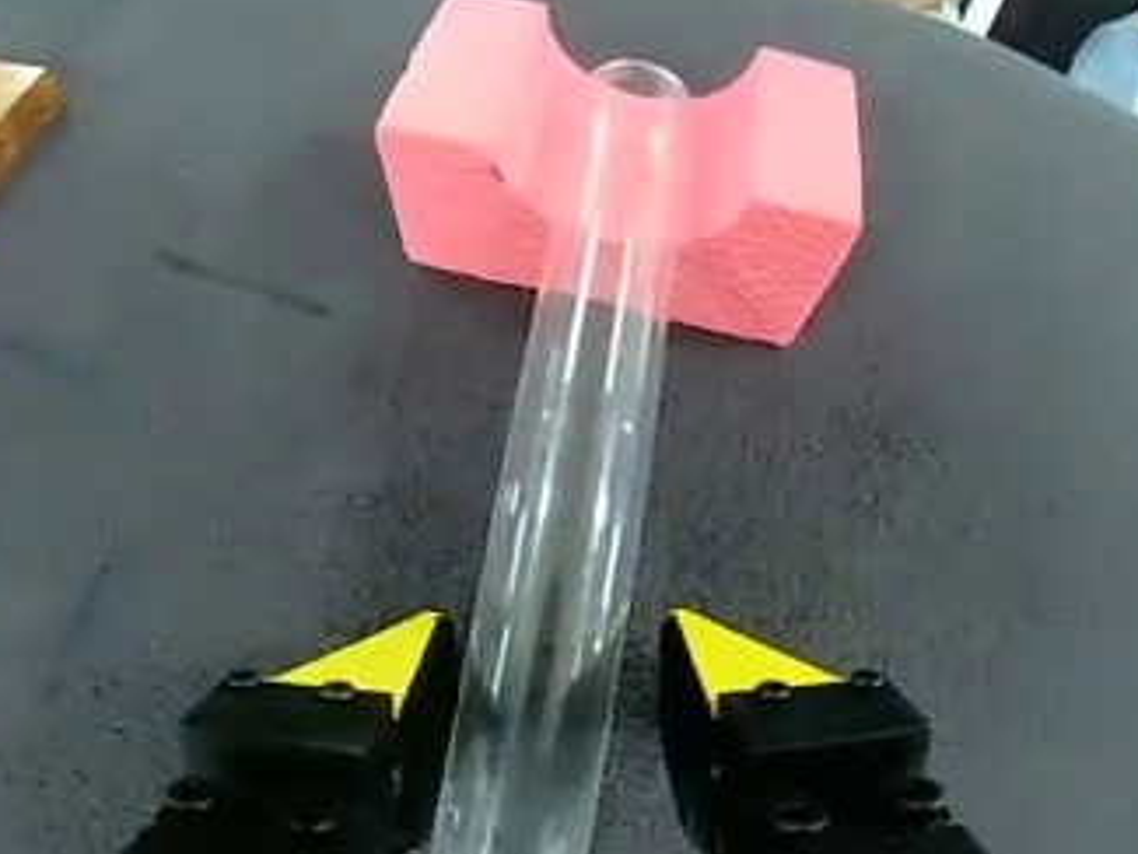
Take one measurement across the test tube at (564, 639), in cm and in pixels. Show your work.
Actual size: about 2.2 cm
Edges: (474, 622), (622, 650)
Apparent size = sqrt((622 - 474)^2 + (650 - 622)^2) = 151 px
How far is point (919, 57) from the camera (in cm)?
20.7
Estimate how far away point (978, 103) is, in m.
0.199
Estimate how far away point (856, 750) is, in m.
0.070
